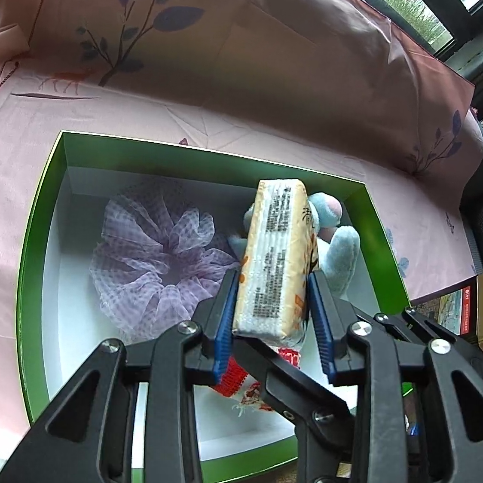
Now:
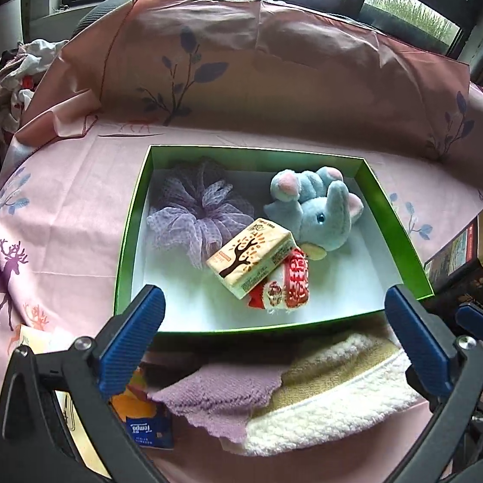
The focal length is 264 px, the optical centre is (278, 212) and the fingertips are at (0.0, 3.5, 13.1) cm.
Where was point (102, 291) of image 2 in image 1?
[7, 358]
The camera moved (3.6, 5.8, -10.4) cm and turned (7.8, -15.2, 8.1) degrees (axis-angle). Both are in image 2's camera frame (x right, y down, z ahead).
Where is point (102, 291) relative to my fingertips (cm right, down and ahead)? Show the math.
Match in image 1: (7, 358)
Lens distortion: too large to triangulate
Depth by eye ≈ 21.4 cm
Right of the camera ≈ -17.7 cm
Down from the camera ≈ 8.0 cm
From the fingertips = (right, down, depth) - fingertips = (-17.7, 8.0, 21.4) - (0.0, 3.5, 13.1) = (-17.7, 4.5, 8.3) cm
Between the fingers? no
